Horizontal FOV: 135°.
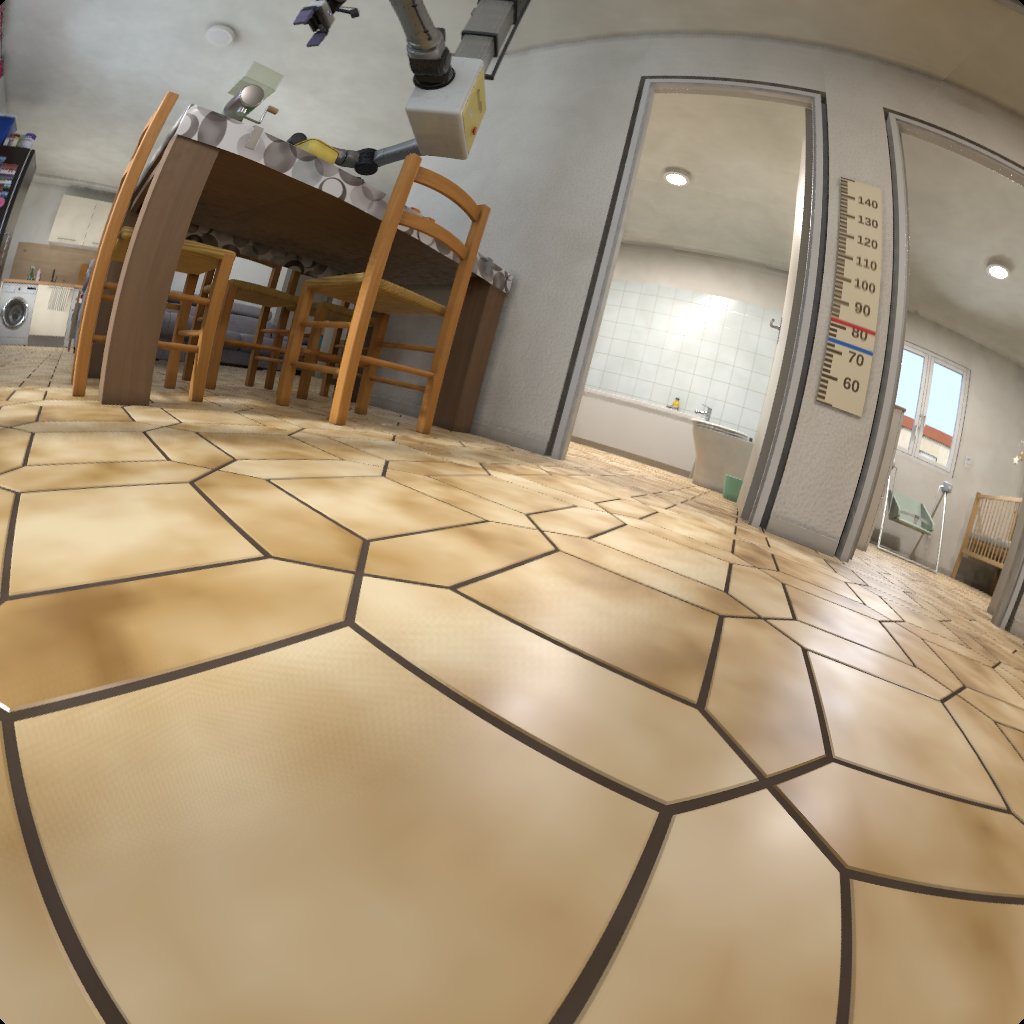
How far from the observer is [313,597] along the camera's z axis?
0.269 metres

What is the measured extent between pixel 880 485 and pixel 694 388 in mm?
2580

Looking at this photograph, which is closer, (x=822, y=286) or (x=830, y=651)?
(x=830, y=651)

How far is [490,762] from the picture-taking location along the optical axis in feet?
0.570

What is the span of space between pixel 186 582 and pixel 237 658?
0.088m

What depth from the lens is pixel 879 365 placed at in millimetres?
1080

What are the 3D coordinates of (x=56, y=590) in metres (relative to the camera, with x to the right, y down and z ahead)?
(-0.279, 0.048, 0.157)

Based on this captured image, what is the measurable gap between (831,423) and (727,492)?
1.231 meters

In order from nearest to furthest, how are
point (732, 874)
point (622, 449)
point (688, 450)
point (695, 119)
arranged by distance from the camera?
point (732, 874), point (695, 119), point (688, 450), point (622, 449)

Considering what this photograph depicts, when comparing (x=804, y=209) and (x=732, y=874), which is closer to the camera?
(x=732, y=874)

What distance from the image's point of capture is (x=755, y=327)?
147.47 inches

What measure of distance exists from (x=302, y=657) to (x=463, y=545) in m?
0.260

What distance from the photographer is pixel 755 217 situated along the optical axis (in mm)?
2786

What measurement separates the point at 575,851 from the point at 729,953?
77 mm

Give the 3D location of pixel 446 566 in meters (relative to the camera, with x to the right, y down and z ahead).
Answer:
(-0.059, 0.049, 0.388)

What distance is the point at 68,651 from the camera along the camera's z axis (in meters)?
0.126

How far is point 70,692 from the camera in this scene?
10.8 cm

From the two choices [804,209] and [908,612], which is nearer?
[908,612]

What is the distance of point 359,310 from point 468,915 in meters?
1.249

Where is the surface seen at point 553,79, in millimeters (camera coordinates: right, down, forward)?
(229, -2391, 1541)

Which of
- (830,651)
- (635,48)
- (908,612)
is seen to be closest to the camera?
(830,651)

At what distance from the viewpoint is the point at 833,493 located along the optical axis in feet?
4.007

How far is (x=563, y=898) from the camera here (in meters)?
0.109
